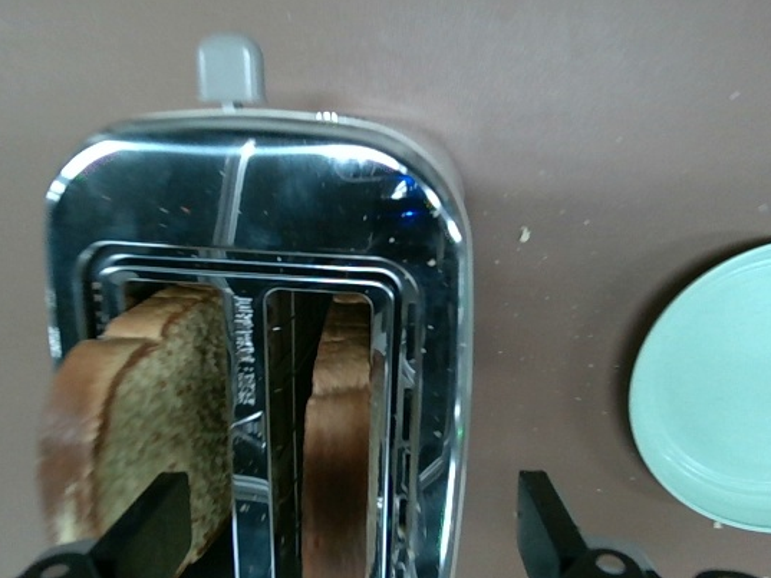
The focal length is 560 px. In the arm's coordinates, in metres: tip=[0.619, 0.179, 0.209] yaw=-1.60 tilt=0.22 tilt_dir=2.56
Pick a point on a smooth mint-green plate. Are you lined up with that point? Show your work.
Smooth mint-green plate: at (738, 375)
Spot straight below the gripper: (356, 481)
Offset right in the picture: about 0.212 m
Offset up in the picture: about -0.061 m (measured in the arm's xy plane; from this camera angle, the point appears above the landing spot)
Picture right, in the arm's axes = (cos(yaw), sin(yaw)) = (cos(-1.60), sin(-1.60)) = (-0.029, -1.000)
Picture up, in the arm's axes = (-sin(yaw), cos(yaw)) = (1.000, -0.029)
Move = offset right * picture right + offset up * picture up = 0.212 * (-0.029, -1.000) + (-0.061) * (1.000, -0.029) = (-0.067, -0.210) m
Target = tip + move = (0.619, 0.179) + (-0.067, -0.210) = (0.552, -0.031) m
Length of the move = sqrt((-0.067)^2 + (-0.210)^2) = 0.220 m
Lined up (within 0.02 m)? 0.220 >= 0.02, so no
